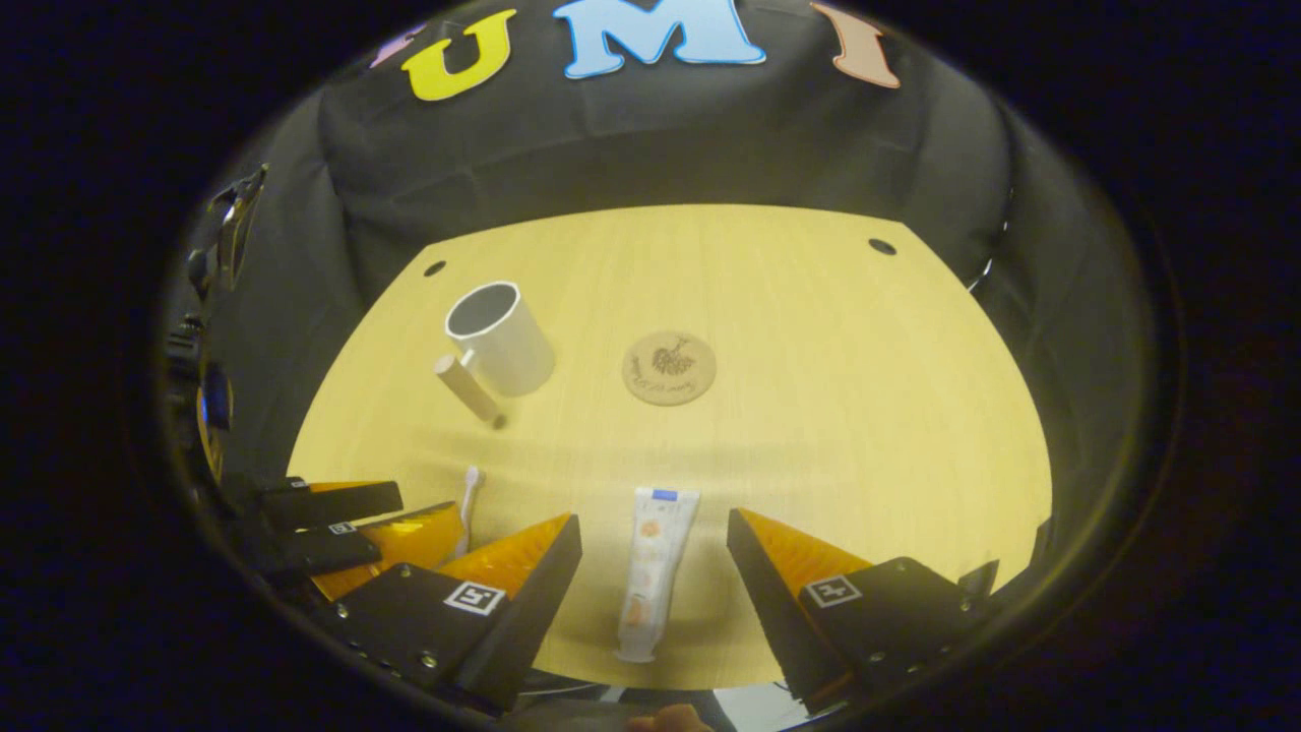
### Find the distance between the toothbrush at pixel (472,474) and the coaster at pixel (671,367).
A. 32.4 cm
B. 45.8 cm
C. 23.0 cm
C

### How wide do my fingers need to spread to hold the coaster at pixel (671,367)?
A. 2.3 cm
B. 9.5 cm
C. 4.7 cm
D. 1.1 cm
B

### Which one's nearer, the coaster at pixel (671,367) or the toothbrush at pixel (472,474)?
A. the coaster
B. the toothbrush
B

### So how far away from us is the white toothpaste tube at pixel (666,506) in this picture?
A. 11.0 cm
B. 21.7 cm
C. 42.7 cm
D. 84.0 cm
B

